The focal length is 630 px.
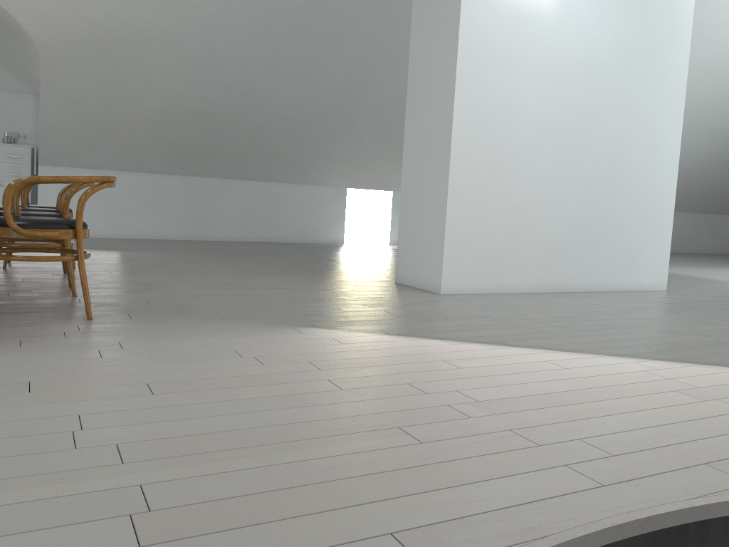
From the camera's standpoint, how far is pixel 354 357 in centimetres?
273

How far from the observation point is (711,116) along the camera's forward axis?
10.8 m

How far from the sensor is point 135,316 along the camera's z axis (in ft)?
10.9

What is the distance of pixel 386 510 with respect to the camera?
4.51ft

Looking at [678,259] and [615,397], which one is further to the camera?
[678,259]

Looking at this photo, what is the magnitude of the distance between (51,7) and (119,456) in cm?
598

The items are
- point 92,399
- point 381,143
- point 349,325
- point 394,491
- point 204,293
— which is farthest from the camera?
point 381,143

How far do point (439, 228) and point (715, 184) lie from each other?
419 inches

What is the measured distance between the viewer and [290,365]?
8.29 ft

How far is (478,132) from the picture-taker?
4914 millimetres

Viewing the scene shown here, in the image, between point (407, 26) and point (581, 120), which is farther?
point (407, 26)

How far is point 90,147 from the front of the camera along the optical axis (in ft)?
26.1

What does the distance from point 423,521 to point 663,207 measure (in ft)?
18.0

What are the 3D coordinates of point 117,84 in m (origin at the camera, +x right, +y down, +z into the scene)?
(-2.82, -1.94, 7.19)

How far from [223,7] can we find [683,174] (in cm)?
970

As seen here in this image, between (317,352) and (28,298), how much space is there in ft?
6.44

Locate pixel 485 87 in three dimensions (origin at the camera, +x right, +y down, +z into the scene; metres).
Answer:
(0.94, -1.29, 4.91)

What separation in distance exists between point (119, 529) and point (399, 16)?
693 centimetres

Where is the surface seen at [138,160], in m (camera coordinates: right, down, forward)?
(-3.01, -1.25, 8.39)

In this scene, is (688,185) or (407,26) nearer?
(407,26)

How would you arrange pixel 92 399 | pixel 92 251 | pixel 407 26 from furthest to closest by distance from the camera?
pixel 407 26 > pixel 92 251 > pixel 92 399

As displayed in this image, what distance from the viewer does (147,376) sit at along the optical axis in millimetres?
2265

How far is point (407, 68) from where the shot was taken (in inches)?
317
